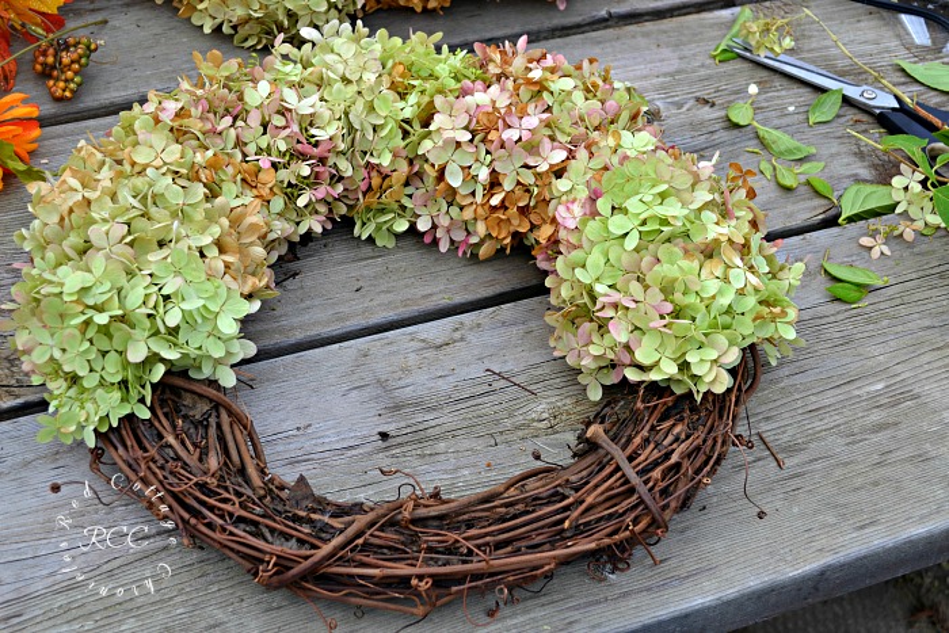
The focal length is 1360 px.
The orange berry cluster is roughly 3.6 centimetres across.
Measured across, the leaf stem near x=877, y=75 comes to 0.4 centimetres.
From the lens, the leaf stem near x=877, y=75 is about 97.0 centimetres away.
